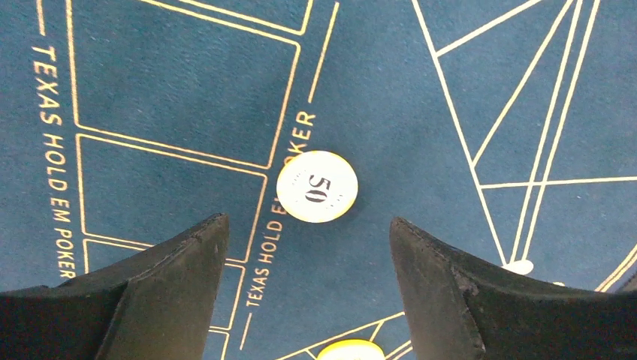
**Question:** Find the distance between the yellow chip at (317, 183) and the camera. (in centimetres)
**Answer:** Approximately 16.0 cm

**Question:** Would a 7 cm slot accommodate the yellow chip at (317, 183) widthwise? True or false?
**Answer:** True

